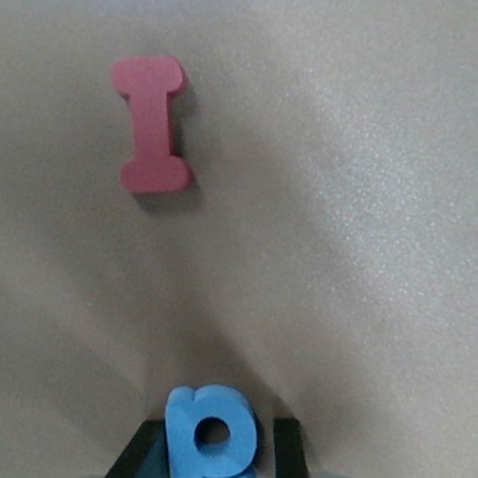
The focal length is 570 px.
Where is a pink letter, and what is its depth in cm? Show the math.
Pixel: (146, 81)
Edges: (147, 58), (157, 192)
Apparent size = √((157 − 147)² + (192 − 58)²) = 134 px
Physical size ≈ 3.1 cm
Depth = focal length × physical size / apparent size = 570 × 3.1 / 134 = 13.2 cm
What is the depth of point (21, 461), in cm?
15.5
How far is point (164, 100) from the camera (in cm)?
13.3
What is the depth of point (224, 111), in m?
0.142
